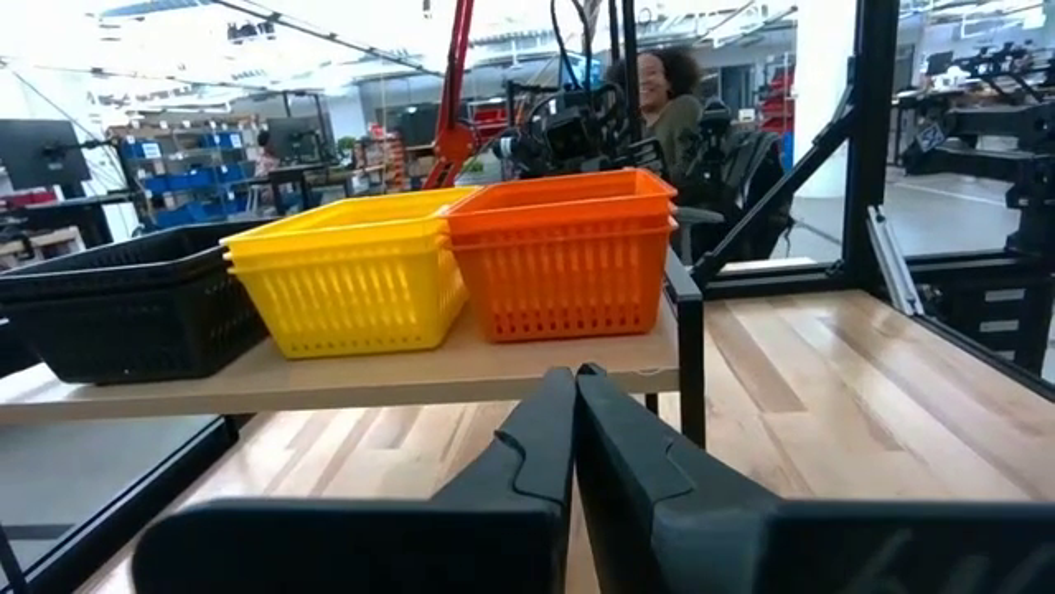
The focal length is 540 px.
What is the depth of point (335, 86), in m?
4.457
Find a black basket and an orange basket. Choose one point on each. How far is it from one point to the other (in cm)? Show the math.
Black basket: pixel (134, 312), depth: about 27.4 cm
Orange basket: pixel (557, 238), depth: about 26.1 cm
Difference in the image plane: about 22.1 cm
Depth difference = 27.4 - 26.1 = 1.3 cm
Distance = sqrt(difference in the image plane^2 + depth difference^2) = sqrt(22.1^2 + 1.3^2) = 22.1 cm
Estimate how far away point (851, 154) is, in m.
0.688
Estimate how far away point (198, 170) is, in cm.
432.2
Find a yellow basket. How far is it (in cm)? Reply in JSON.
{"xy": [346, 269], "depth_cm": 27.2}
